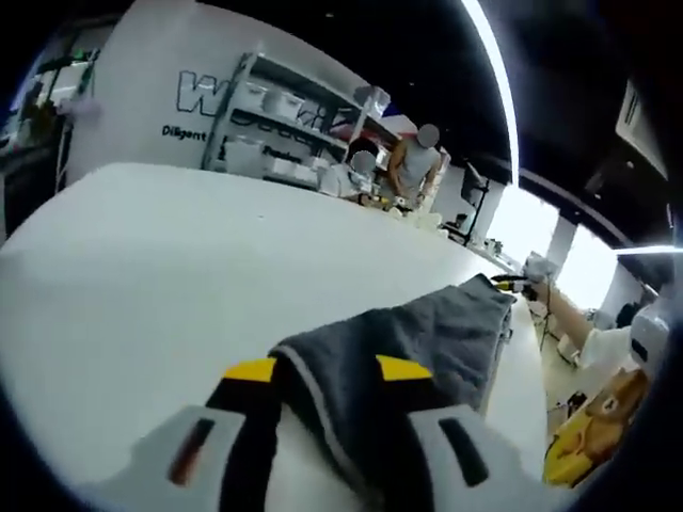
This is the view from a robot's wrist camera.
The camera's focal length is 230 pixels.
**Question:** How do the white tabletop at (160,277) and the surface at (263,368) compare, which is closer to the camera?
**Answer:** The surface at (263,368)

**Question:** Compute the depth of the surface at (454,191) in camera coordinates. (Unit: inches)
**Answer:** 203.0 in

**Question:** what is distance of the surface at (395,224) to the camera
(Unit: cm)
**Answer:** 111.3 cm

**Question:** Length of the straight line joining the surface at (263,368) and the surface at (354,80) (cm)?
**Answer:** 374.1 cm

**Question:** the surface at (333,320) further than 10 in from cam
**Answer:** No

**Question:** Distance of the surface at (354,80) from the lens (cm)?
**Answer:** 264.2 cm

